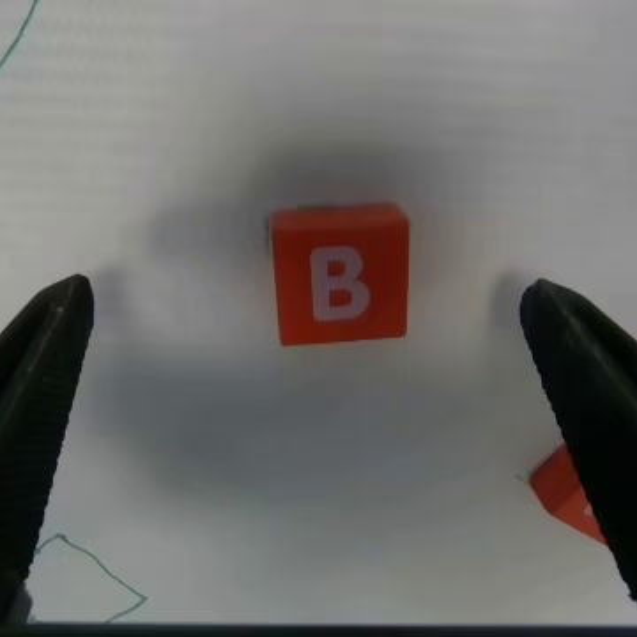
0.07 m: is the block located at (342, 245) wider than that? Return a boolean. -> False
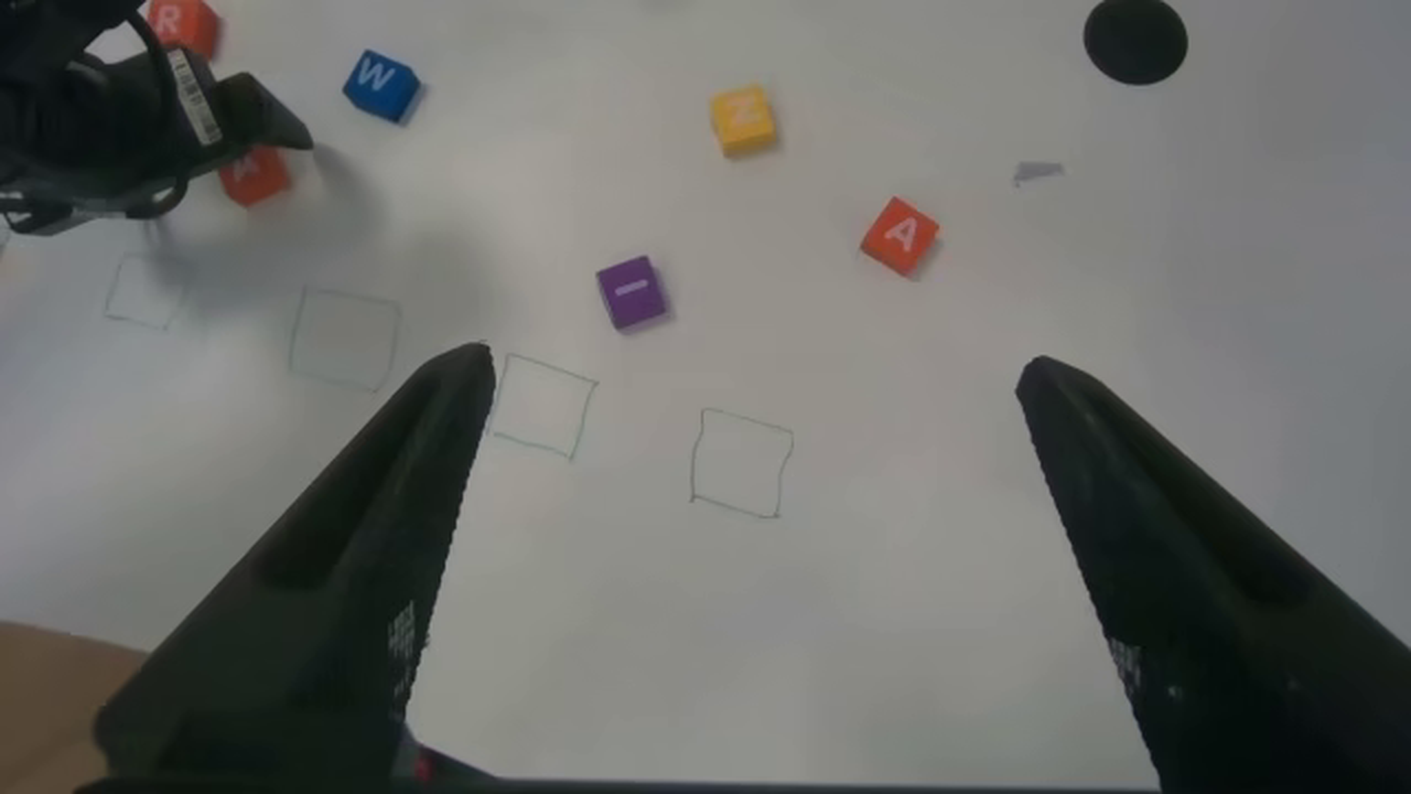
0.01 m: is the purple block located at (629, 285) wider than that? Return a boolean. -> True
